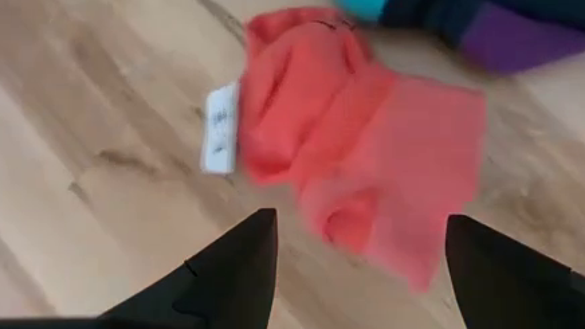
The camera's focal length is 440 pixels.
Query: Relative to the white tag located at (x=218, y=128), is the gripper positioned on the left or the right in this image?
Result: right
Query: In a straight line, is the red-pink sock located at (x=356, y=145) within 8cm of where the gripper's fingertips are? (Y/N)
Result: Y
